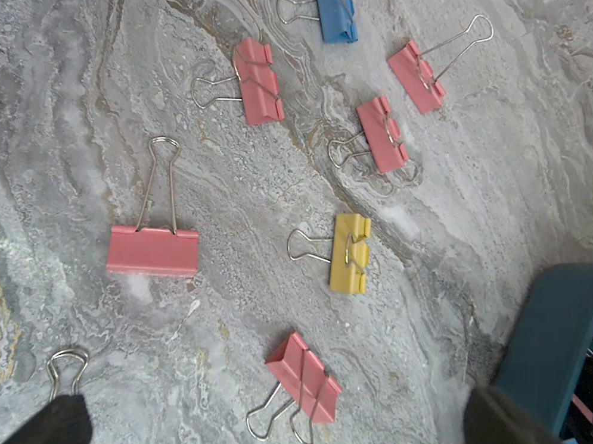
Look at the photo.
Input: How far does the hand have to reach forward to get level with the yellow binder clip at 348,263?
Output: 15.2 cm forward.
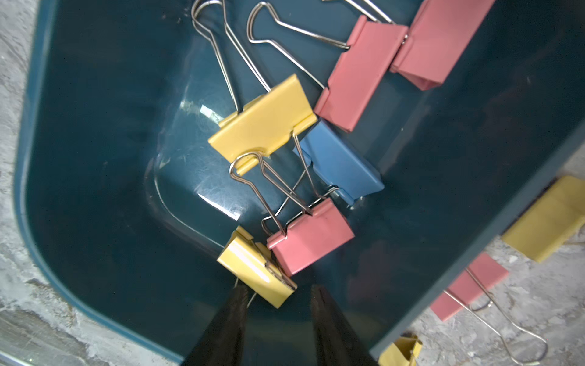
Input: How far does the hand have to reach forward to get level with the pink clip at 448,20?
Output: 5.5 cm forward.
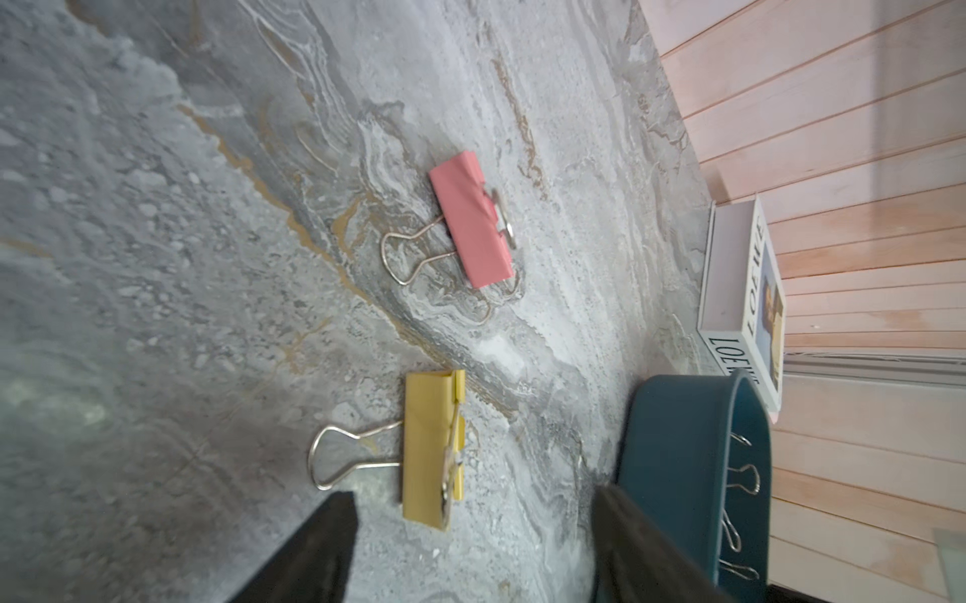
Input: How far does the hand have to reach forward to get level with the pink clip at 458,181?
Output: 7.7 cm forward.
